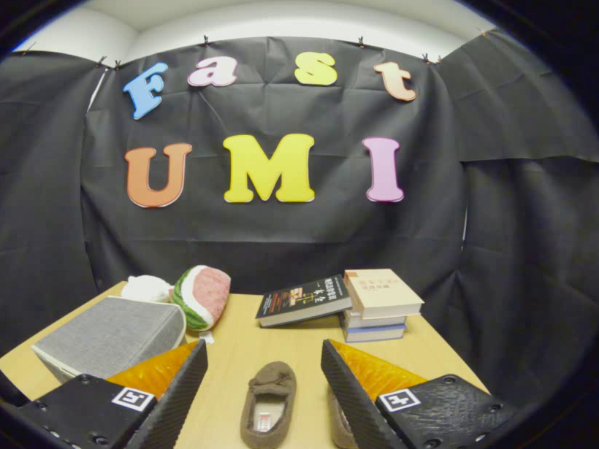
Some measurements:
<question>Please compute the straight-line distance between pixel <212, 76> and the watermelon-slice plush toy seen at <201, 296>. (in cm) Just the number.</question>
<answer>105.2</answer>
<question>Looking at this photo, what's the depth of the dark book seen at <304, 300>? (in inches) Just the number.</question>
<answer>24.0</answer>
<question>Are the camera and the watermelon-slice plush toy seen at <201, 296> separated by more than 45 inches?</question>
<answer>no</answer>
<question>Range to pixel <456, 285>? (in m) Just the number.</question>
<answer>0.930</answer>
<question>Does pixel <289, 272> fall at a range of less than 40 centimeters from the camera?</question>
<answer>no</answer>
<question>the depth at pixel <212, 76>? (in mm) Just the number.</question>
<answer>814</answer>
